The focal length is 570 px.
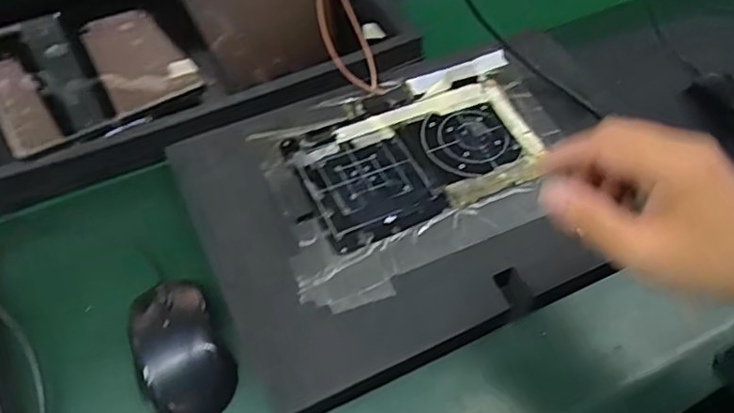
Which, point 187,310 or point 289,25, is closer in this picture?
point 187,310

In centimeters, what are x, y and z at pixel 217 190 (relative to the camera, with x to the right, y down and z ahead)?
(-12.0, -1.2, 47.0)

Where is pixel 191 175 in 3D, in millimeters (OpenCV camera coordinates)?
(-143, -25, 479)

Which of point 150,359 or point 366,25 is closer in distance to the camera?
point 150,359

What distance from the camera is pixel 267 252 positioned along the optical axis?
1.438 feet

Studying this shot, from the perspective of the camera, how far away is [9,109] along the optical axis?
51.6 cm

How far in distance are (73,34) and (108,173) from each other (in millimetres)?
306

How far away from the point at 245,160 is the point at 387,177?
0.120 m

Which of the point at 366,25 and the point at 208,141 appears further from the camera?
the point at 366,25

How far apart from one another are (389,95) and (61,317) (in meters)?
0.330

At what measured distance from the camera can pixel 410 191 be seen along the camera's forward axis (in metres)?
0.476

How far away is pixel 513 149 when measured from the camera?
19.75 inches

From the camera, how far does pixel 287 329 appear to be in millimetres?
403

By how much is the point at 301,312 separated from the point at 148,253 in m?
0.145

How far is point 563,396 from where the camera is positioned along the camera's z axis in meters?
0.397

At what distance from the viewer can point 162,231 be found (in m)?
0.474

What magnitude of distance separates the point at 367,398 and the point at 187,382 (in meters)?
0.126

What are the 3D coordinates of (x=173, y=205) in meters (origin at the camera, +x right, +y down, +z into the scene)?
(-0.158, 0.000, 0.479)

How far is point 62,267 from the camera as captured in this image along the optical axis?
45.9 centimetres

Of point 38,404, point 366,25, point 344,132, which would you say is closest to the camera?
point 38,404

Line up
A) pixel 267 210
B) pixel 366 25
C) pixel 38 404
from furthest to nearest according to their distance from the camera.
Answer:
pixel 366 25
pixel 267 210
pixel 38 404

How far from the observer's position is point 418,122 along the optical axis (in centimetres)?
52.2

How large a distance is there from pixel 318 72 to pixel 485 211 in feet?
0.693
